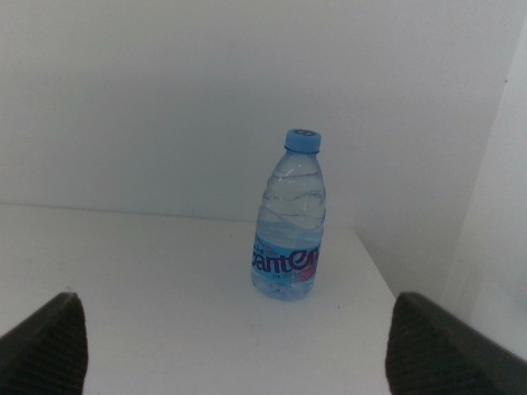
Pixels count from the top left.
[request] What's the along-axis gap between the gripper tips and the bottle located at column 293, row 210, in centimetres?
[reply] 31.0 centimetres.
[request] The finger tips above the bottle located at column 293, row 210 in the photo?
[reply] No.
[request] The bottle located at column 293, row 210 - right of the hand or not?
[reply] Yes.
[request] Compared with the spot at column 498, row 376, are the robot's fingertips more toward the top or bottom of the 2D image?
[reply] Top.
